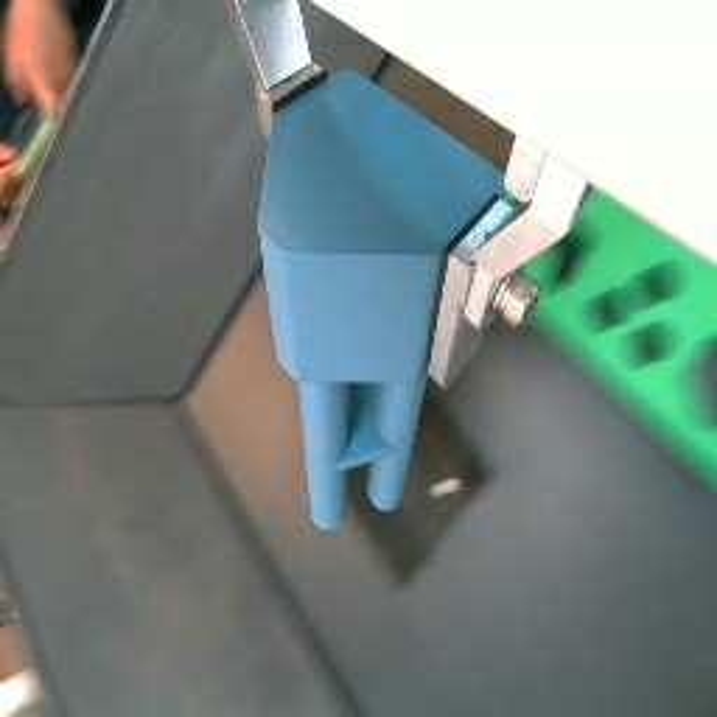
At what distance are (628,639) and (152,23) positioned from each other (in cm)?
56.7

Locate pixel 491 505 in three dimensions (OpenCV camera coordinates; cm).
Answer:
(12.6, 9.9, 38.9)

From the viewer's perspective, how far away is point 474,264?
0.105m

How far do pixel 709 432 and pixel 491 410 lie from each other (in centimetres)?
15.3

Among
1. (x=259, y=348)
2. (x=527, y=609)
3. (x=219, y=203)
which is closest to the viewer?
(x=527, y=609)

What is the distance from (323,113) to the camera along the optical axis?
0.464 ft

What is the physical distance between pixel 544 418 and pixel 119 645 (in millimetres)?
426

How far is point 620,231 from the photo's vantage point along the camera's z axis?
0.313 metres

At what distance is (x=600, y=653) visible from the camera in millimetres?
353

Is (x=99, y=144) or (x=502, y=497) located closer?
(x=502, y=497)

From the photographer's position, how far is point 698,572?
1.081 ft

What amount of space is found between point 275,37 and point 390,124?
41 millimetres

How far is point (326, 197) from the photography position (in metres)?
0.123

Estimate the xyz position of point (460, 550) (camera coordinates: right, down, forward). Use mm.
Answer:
(101, 132, 398)

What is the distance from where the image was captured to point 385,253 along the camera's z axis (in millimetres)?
113

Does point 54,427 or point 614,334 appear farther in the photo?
point 54,427

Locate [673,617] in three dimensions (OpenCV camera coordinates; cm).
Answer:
(25.0, 15.0, 33.5)

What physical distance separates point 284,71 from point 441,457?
1.040 ft

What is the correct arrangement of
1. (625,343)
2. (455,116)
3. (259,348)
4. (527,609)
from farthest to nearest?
(259,348) → (455,116) → (527,609) → (625,343)

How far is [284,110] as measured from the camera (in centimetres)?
14.1

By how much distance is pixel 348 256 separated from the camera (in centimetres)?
11.4

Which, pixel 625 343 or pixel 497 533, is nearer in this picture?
pixel 625 343

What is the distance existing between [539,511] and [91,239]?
0.476 m
